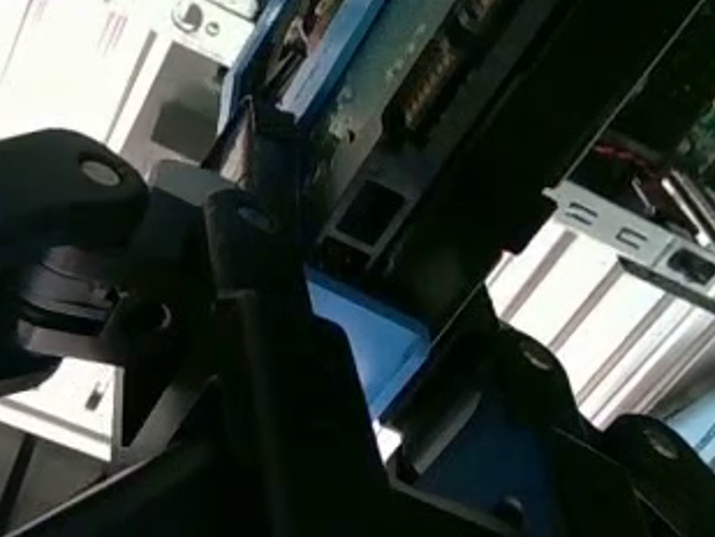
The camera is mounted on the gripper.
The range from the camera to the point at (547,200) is 5.0 in.
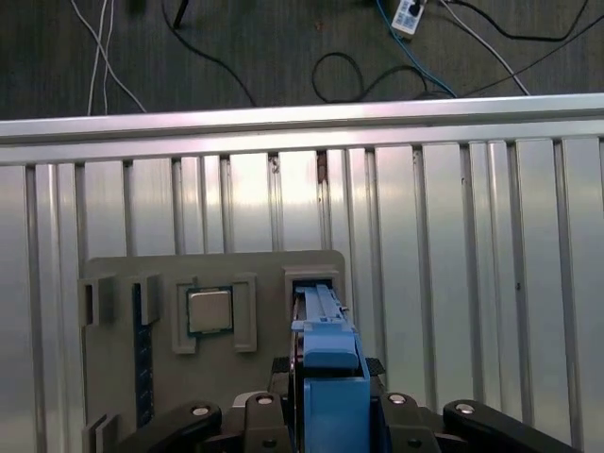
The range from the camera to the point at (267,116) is 12.2 in.
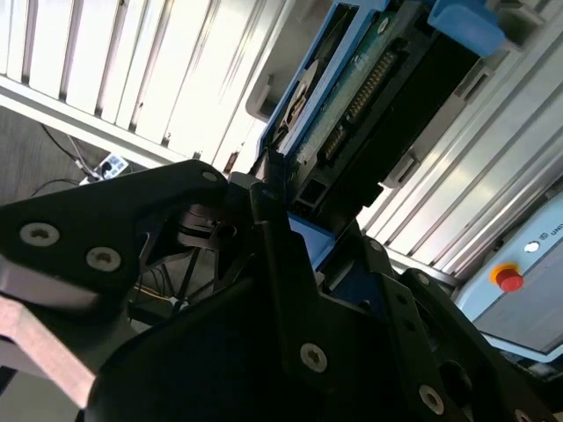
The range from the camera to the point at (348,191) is 4.9 in.
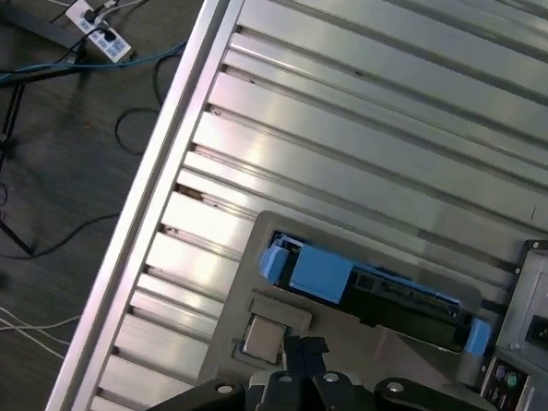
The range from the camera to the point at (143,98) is 47.2 in.
